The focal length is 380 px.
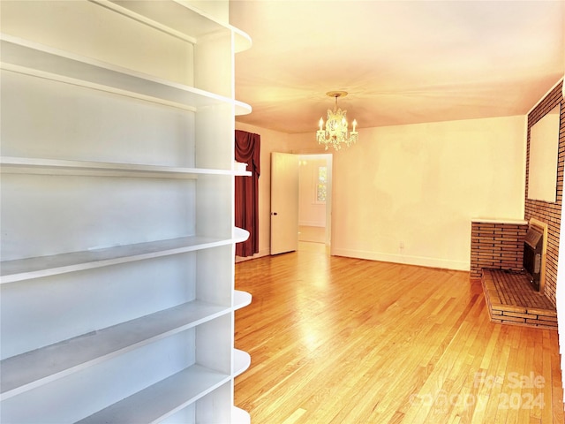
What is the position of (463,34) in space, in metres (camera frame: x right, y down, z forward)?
(1.29, -1.27, 2.72)

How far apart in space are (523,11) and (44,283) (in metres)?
3.00

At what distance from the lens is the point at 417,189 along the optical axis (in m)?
6.52

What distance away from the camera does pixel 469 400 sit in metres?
2.42

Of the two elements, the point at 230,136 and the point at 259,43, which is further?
the point at 259,43

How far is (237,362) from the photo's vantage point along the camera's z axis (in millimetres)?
2084

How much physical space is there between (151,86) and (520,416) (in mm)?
2684

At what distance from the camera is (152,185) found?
1866 mm

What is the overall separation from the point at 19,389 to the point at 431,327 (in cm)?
342

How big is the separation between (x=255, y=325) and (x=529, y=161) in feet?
14.5

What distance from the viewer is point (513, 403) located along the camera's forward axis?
7.81ft

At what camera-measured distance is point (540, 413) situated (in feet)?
7.45

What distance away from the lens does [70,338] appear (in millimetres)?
1514

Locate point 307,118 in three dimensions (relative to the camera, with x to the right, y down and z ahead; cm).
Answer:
(39, -146, 597)

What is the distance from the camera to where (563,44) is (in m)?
2.85

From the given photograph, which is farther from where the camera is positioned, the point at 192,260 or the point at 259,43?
the point at 259,43

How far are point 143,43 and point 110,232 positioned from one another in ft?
2.92

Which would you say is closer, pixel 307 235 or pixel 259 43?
pixel 259 43

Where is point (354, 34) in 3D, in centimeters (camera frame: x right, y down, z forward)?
(52, -128, 276)

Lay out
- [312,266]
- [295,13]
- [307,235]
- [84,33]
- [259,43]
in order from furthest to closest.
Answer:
[307,235]
[312,266]
[259,43]
[295,13]
[84,33]

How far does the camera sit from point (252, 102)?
16.1 feet

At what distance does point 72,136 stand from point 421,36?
2.44m

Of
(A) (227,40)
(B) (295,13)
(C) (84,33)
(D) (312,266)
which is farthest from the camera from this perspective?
(D) (312,266)
